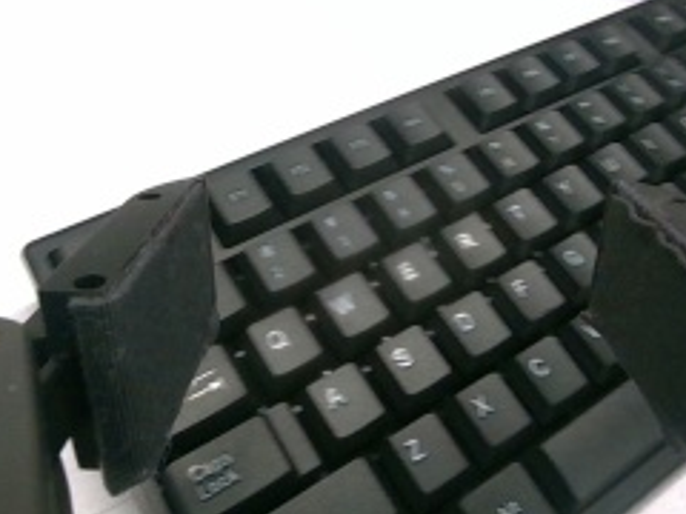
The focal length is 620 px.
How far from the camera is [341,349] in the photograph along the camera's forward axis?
14.5 centimetres

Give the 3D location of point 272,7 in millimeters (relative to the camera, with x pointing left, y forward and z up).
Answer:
(26, 237, 94)

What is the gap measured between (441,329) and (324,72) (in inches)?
4.42

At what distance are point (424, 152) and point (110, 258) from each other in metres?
0.116

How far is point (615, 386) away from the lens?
149mm

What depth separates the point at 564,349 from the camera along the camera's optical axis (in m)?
0.151

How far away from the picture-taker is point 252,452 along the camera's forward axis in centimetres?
13.0

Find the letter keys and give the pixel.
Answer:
(415, 244)

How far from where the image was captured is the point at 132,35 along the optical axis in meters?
0.219

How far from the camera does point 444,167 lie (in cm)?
17.4

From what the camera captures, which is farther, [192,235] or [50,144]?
[50,144]

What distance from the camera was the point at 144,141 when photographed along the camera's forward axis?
195 mm

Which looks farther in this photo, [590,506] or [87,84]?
[87,84]

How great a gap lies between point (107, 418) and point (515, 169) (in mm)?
134

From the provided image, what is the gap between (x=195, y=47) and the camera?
8.65 inches

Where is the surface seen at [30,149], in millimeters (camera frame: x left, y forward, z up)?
(93, 188, 32)
